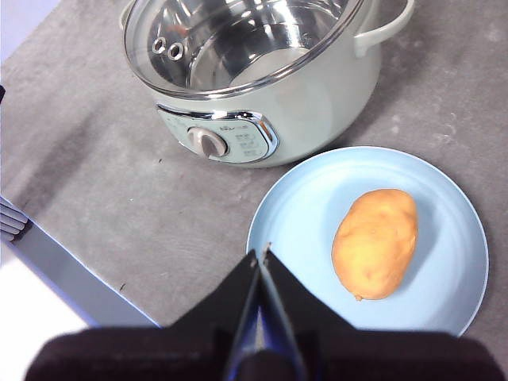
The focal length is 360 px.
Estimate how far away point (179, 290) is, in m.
0.369
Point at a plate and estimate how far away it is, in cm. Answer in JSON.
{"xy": [298, 216], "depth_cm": 36.0}
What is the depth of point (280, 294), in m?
0.095
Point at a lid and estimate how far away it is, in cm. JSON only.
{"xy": [193, 49], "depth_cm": 41.0}
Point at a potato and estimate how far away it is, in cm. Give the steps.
Pixel: (375, 242)
Edge pixels: (352, 294), (398, 190)
Span in the image = sqrt((398 - 352)**2 + (294 - 190)**2) = 114 px
Actual span ~ 9.2 cm
Depth = focal length * actual span / span in the image = 360 * 9.2 / 114 = 29.1 cm
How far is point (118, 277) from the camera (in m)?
0.399
